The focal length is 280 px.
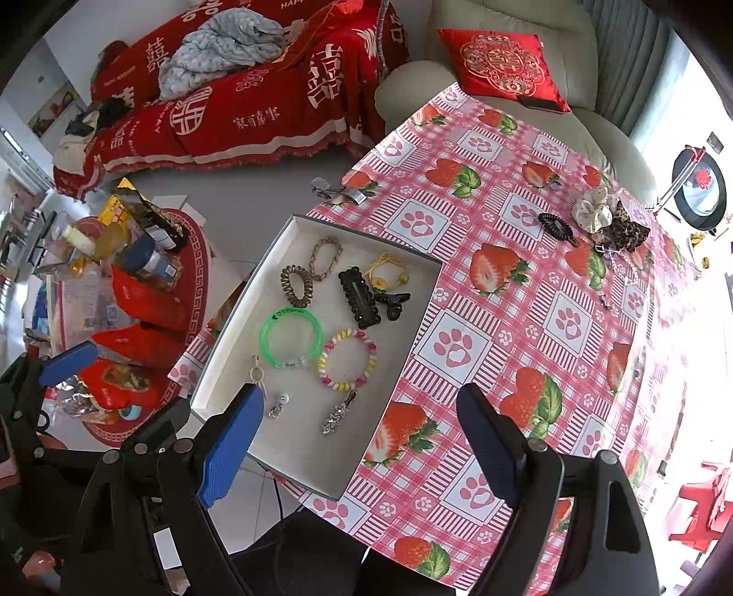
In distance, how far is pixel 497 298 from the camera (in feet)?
1.078

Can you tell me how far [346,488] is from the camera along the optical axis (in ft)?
0.806

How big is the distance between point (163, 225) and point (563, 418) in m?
0.886

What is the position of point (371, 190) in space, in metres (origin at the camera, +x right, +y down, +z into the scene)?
(0.019, -0.192, 0.410)

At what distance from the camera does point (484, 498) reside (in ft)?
0.832

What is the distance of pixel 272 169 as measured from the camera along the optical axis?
1.164 m

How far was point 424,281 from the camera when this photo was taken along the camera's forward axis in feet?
1.115

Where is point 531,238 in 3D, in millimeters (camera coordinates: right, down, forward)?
(254, -110, 350)

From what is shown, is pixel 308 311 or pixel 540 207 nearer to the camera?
pixel 308 311

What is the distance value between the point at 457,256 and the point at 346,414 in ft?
0.799

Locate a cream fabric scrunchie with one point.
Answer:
(593,211)

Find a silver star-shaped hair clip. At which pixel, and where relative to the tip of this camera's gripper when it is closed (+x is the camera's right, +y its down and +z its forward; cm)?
(339, 415), offset (-2.2, 7.5, 16.6)

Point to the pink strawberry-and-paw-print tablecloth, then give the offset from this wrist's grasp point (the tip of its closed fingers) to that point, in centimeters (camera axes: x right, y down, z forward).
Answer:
(504,284), offset (18.9, -7.4, 20.4)

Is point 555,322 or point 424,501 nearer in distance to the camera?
point 424,501

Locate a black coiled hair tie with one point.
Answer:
(557,227)

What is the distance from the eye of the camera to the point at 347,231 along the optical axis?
0.347 metres

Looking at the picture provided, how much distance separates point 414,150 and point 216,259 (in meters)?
0.579

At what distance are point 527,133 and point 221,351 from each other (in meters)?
0.696

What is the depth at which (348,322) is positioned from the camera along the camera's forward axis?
33.3 cm

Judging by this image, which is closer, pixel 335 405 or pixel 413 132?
pixel 335 405

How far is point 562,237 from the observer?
0.338 m

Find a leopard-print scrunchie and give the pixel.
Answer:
(626, 232)
